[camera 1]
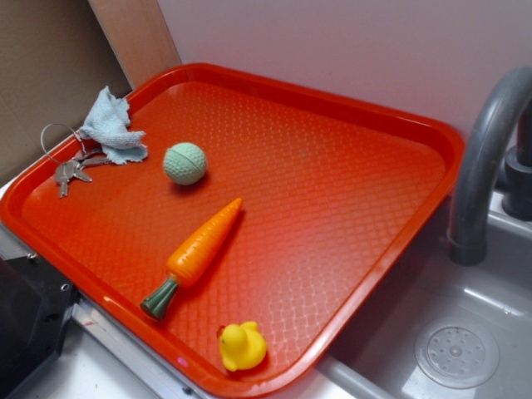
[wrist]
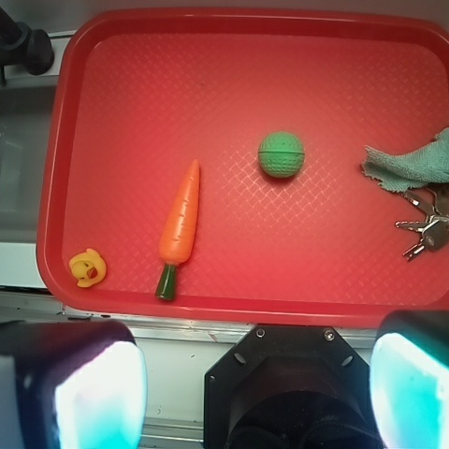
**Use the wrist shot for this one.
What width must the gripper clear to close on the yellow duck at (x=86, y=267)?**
3.2 centimetres

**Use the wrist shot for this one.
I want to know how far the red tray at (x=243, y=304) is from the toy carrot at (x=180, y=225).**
9.3 centimetres

